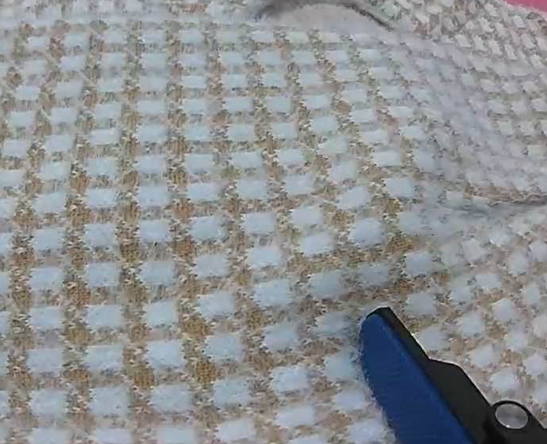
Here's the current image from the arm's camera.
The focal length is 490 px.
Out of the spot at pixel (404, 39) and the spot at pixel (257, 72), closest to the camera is the spot at pixel (257, 72).
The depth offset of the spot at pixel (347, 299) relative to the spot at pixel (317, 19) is -8 centimetres.
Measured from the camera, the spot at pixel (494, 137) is 18 centimetres away.
